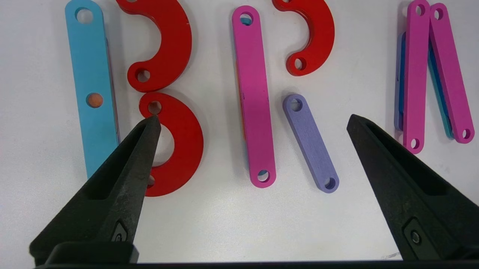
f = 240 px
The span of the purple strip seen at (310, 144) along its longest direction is 8.8cm.
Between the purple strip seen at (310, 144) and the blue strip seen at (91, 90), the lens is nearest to the blue strip.
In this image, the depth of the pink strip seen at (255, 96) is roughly 17.7cm.
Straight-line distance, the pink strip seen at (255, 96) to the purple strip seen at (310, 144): 5.9cm.
